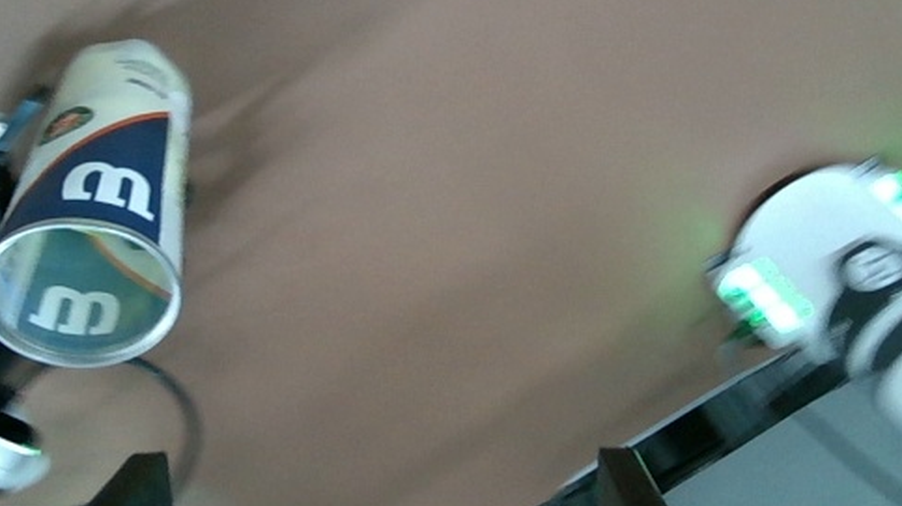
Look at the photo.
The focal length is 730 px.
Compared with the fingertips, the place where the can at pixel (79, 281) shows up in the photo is higher.
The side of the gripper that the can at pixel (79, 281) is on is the left.
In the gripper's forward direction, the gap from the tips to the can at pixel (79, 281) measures 17 centimeters.
